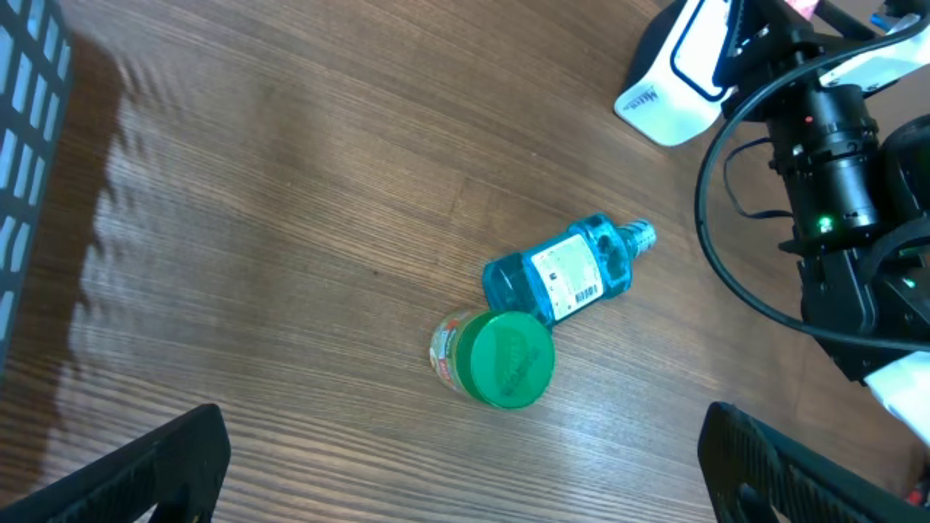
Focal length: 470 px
[request] hmm, the blue mouthwash bottle near x=547, y=281... left of my hand or right?
[reply] For the blue mouthwash bottle near x=547, y=281, it's right.
[request] Say the depth of the blue mouthwash bottle near x=547, y=281. (in inches)
[reply] It's roughly 15.3in from the lens.
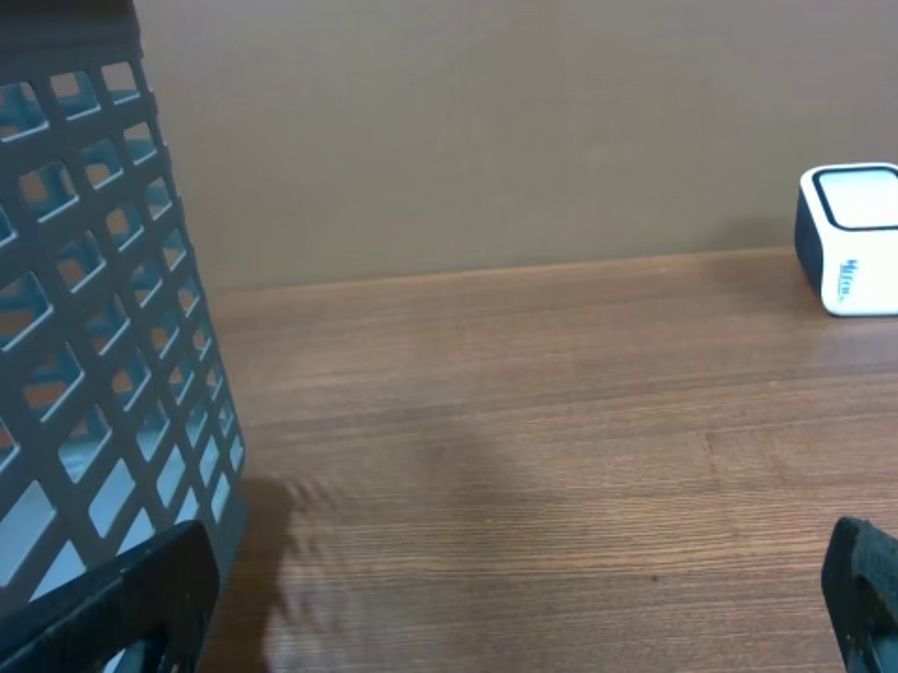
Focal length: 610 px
[request] hmm, the grey lattice basket near x=66, y=326... left of my hand or right?
[reply] For the grey lattice basket near x=66, y=326, it's left.
[request] Say the depth of the grey lattice basket near x=66, y=326. (in inches)
[reply] It's roughly 7.1in from the lens.
